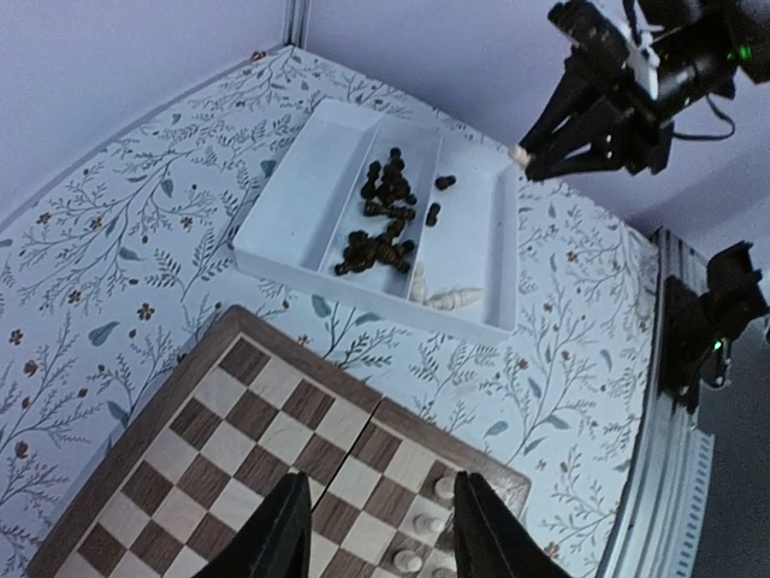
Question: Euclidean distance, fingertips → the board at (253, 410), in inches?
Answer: about 8.3 in

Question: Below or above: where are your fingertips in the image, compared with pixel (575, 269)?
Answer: below

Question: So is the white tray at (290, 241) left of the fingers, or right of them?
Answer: left

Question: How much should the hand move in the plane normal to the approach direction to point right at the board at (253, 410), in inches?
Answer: 3.7 in left, then 4.6 in down

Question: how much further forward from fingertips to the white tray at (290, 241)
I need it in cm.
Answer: about 31.2 cm

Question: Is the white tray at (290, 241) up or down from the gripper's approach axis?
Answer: down

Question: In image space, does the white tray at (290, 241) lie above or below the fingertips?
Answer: above

